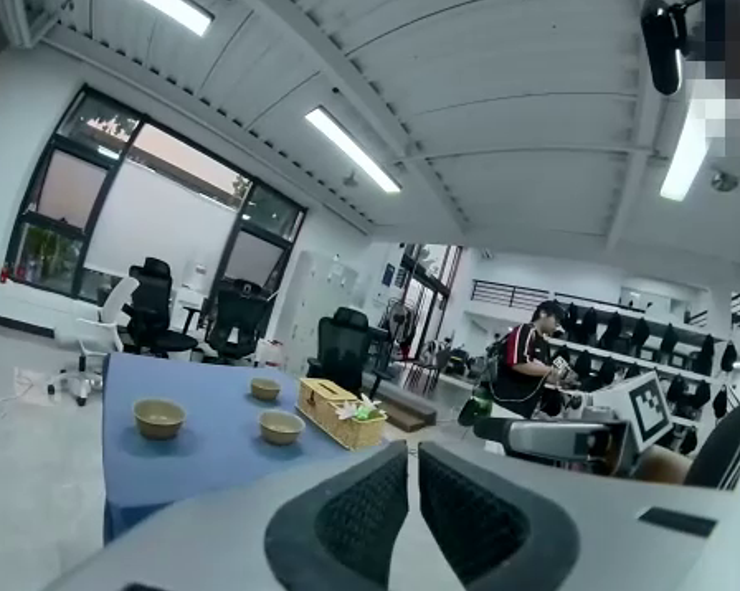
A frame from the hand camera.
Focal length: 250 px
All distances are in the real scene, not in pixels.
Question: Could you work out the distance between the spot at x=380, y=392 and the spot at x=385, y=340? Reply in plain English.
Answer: Straight-line distance, the spot at x=380, y=392 to the spot at x=385, y=340: 1.31 metres.

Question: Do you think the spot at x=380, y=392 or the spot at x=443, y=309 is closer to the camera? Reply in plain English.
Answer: The spot at x=380, y=392 and the spot at x=443, y=309 differ in depth, and the closer of them is the spot at x=380, y=392.

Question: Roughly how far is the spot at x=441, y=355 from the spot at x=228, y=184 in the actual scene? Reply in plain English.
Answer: Between the spot at x=441, y=355 and the spot at x=228, y=184, the distance is 3.82 metres.

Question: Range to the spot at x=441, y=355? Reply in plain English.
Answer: The depth of the spot at x=441, y=355 is 3.47 metres.

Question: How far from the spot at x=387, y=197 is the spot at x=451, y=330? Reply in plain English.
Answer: The spot at x=451, y=330 and the spot at x=387, y=197 are 2.97 metres apart.

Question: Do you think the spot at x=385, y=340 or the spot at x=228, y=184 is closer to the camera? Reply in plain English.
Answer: Checking the spot at x=385, y=340 against the spot at x=228, y=184, the one with less depth is the spot at x=228, y=184.

